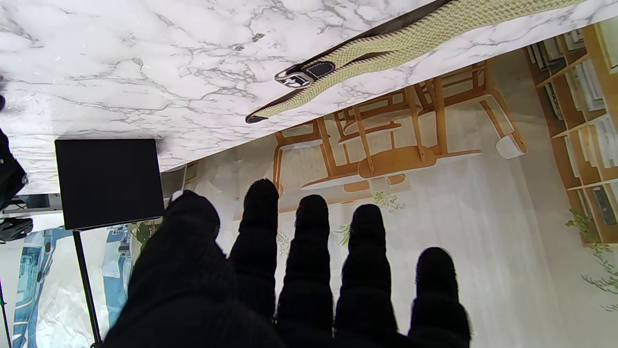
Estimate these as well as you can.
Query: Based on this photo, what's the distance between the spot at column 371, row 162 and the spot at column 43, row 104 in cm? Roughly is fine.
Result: approx. 59 cm
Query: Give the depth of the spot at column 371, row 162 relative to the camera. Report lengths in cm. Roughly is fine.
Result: approx. 66 cm
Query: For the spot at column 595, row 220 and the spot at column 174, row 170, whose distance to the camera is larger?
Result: the spot at column 174, row 170
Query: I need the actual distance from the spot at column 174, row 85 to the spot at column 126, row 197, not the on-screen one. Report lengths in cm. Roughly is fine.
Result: approx. 25 cm
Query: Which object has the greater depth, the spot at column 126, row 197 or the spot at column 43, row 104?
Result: the spot at column 126, row 197
